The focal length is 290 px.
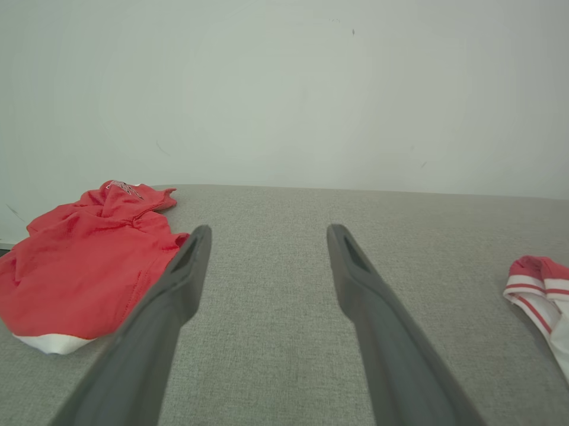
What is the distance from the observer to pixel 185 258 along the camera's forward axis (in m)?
0.09

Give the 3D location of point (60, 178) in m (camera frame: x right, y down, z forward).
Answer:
(-0.577, -0.091, 0.693)

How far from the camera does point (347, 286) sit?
0.287ft

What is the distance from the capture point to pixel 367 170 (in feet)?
2.16

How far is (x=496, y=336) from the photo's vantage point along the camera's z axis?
23.1 centimetres

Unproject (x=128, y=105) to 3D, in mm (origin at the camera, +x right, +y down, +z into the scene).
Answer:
(-343, -238, 613)

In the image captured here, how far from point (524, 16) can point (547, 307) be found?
0.56 m

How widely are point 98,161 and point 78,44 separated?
0.821 feet

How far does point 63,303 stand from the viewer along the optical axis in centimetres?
22.0

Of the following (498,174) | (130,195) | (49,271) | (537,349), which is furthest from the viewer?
(498,174)

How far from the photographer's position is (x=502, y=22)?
1.734 ft

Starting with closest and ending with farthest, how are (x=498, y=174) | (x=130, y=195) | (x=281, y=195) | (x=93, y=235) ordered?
(x=93, y=235) → (x=130, y=195) → (x=281, y=195) → (x=498, y=174)

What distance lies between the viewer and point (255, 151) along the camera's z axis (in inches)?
25.52

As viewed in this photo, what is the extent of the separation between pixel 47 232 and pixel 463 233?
0.48 meters

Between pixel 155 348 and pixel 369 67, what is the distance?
625mm

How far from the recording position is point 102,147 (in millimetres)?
654

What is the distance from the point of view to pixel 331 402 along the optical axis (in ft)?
0.62

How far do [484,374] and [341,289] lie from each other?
0.637 ft

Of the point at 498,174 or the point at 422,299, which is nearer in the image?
the point at 422,299

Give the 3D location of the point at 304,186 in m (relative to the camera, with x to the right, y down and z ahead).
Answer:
(0.045, -0.061, 0.679)

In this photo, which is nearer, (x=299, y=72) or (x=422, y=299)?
(x=422, y=299)

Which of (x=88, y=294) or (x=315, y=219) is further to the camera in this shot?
(x=315, y=219)

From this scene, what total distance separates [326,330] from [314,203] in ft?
0.75
